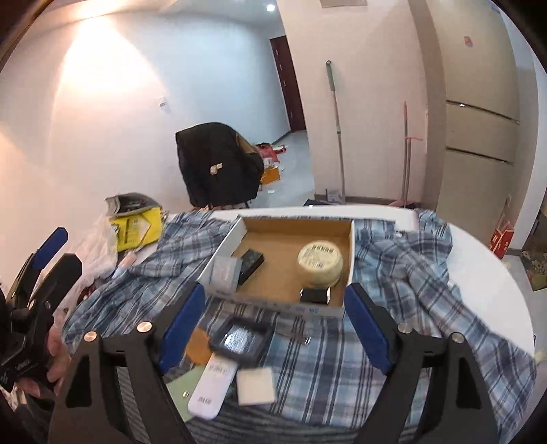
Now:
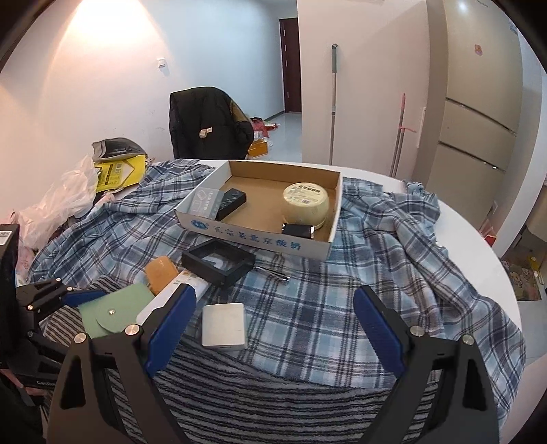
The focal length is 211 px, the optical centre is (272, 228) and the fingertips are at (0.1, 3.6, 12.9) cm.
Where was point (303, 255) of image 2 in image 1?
[322, 316]
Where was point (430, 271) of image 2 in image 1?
[440, 317]
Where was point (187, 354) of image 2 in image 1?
[228, 412]
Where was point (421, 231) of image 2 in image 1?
[433, 274]
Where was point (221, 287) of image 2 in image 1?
[250, 363]
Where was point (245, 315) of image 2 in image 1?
[273, 375]
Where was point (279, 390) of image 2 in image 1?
[305, 434]
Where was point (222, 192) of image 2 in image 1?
[239, 258]
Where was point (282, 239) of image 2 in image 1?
[300, 306]
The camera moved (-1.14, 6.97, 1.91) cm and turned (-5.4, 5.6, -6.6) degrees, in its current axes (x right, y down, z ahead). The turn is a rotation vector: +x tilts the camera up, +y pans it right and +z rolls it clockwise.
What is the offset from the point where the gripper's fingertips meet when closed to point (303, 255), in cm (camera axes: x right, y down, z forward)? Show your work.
In image 1: (322, 316)
Lens distortion: too large to triangulate
Estimated depth ≈ 27.3 cm
Right of the camera ≈ 4.1 cm
Down from the camera ≈ 3.7 cm
From the fingertips = (right, down, depth) - fingertips = (4.1, 3.7, 27.3) - (0.1, 3.6, 12.9) = (4.0, 0.1, 14.4) cm
Between the fingers? no
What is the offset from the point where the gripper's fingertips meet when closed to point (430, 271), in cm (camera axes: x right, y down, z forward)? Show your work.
In image 1: (440, 317)
Lens distortion: too large to triangulate
Estimated depth ≈ 21.4 cm
Right of the camera ≈ 20.6 cm
Down from the camera ≈ 5.7 cm
From the fingertips = (right, down, depth) - fingertips = (20.6, 5.7, 21.4) - (0.1, 3.6, 12.9) = (20.5, 2.1, 8.5) cm
Between the fingers? no
